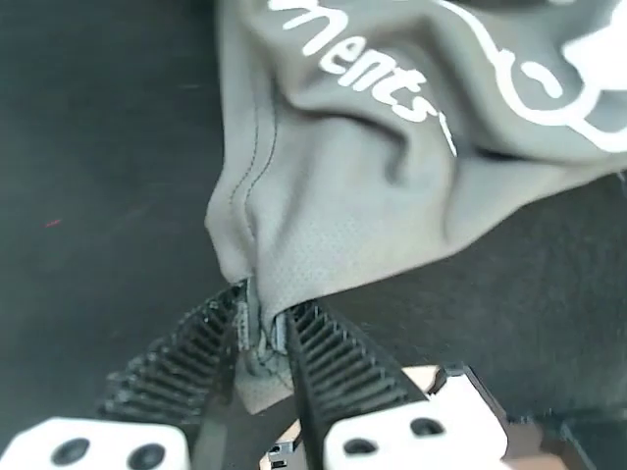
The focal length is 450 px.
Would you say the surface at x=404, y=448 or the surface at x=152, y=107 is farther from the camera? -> The surface at x=152, y=107.
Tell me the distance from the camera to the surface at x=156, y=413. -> 82 millimetres.
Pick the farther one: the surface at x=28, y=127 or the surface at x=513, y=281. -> The surface at x=513, y=281.
